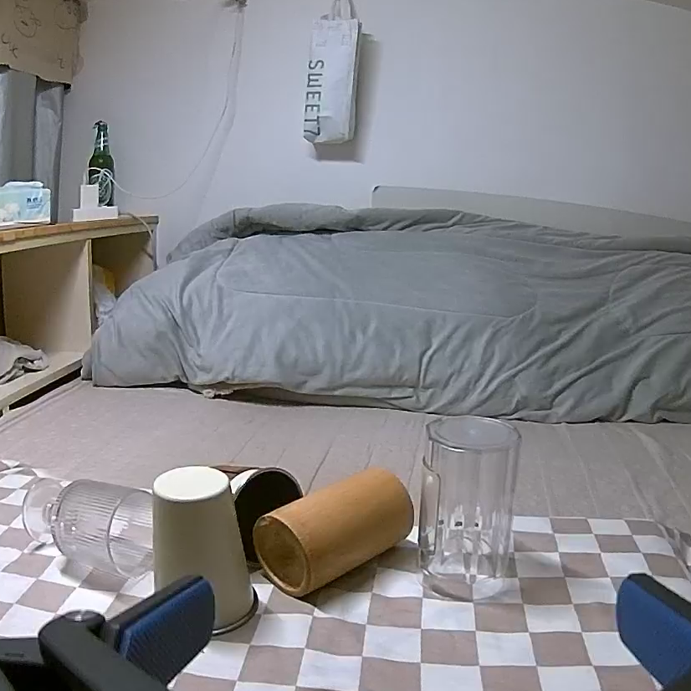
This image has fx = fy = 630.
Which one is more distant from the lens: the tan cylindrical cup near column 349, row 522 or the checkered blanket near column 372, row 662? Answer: The tan cylindrical cup, by depth.
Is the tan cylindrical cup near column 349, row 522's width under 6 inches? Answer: Yes
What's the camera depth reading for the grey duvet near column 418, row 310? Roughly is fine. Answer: Maybe 45 inches.
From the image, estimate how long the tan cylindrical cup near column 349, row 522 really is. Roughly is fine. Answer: Roughly 5 inches at its longest.
